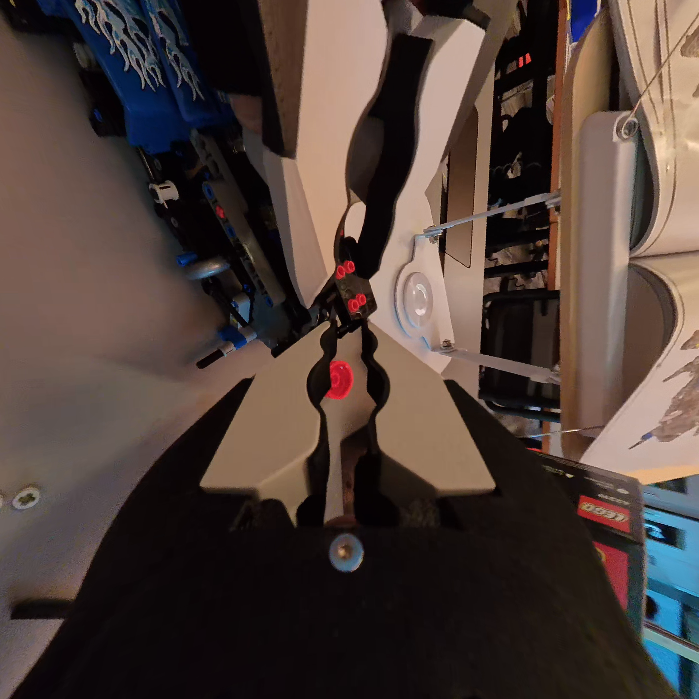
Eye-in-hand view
Can you tell how far point (91, 528) is from the camera?
A: 21 cm
B: 14 cm
C: 9 cm
-> B
Can you tell how far point (406, 672) is from the camera?
A: 4 cm
B: 7 cm
-> A
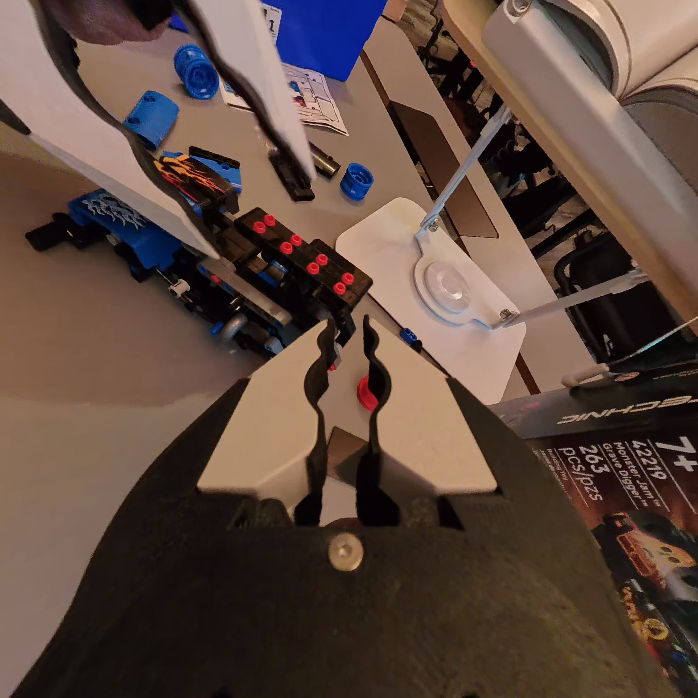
Can you tell how far point (696, 462) is from the camera?
A: 11 cm
B: 8 cm
-> A
Can you tell how far point (203, 431) is from the camera?
A: 4 cm
B: 8 cm
C: 15 cm
D: 31 cm
-> B
